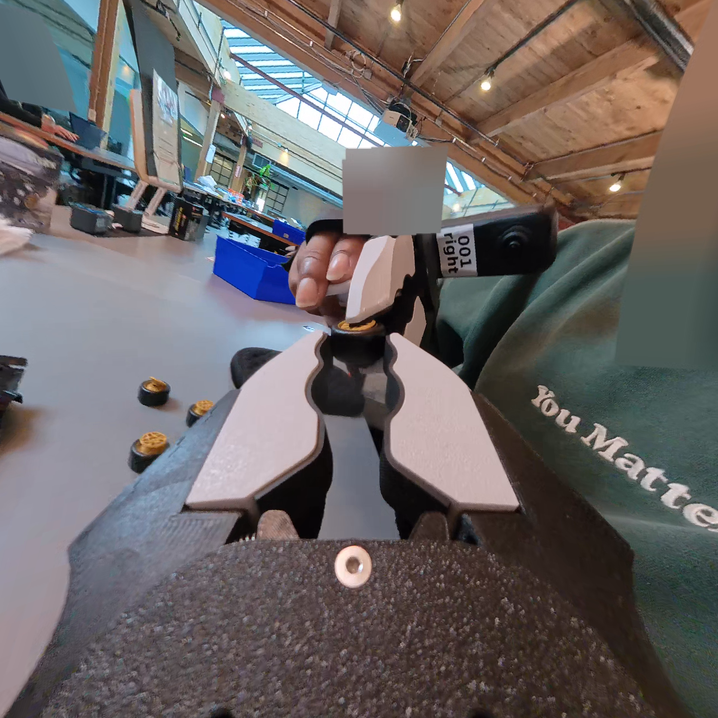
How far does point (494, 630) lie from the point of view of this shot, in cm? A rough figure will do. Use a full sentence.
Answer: Relative to the camera, point (494, 630) sits at a depth of 4 centimetres.
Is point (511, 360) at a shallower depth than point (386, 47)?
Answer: Yes
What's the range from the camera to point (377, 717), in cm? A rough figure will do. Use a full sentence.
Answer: The estimated depth of point (377, 717) from the camera is 4 centimetres.
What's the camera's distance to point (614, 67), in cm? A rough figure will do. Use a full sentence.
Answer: Judging by eye, point (614, 67) is 269 centimetres from the camera.
